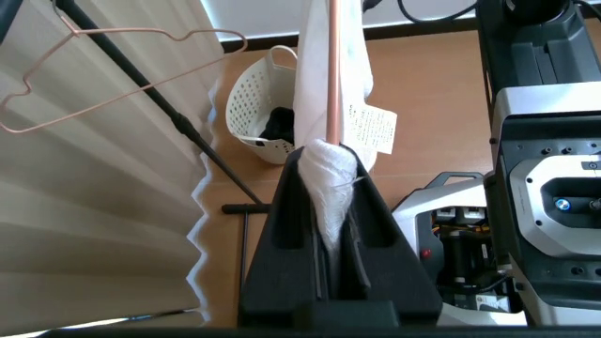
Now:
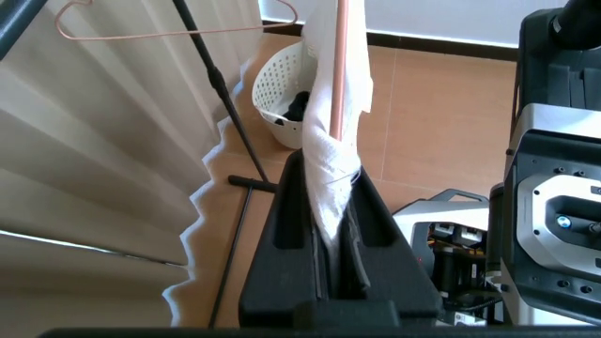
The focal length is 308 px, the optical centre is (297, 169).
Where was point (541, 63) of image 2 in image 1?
[503, 44]
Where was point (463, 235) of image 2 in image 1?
[466, 215]
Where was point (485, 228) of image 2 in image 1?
[486, 204]
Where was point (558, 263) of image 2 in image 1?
[567, 251]
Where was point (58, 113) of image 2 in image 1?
[26, 195]
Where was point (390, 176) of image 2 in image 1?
[381, 170]
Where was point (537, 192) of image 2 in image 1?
[530, 180]
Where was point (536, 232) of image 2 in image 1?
[538, 222]
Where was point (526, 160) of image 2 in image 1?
[511, 147]
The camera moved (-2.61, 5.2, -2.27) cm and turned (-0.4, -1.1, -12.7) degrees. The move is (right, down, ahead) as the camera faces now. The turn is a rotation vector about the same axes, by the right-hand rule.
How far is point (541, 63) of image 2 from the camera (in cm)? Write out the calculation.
Same point in image 1: (503, 44)
Lens distortion: small
Without the rotation = (503, 44) rotated by (0.4, 1.1, 12.7) degrees = (535, 90)
Parallax in y = 90 - 63 = 27 px
Pixels from centre = 90 - 169 = -79 px
Depth = (focal length × move down - pixels from centre × move ahead) / parallax = (308 × 5.2 - (-79) × (-2.27)) / 27 = (1601.6 - 179.33) / 27 = 1422.27 / 27 = 52.7 cm
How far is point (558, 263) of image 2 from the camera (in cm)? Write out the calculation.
Same point in image 1: (567, 251)
Lens distortion: small
Without the rotation = (567, 251) rotated by (0.4, 1.1, 12.7) degrees = (552, 309)
Parallax in y = 309 - 263 = 46 px
Pixels from centre = 309 - 169 = 140 px
Depth = (focal length × move down - pixels from centre × move ahead) / parallax = (308 × 5.2 - 140 × (-2.27)) / 46 = (1601.6 - (-317.8)) / 46 = 1919.4 / 46 = 41.7 cm
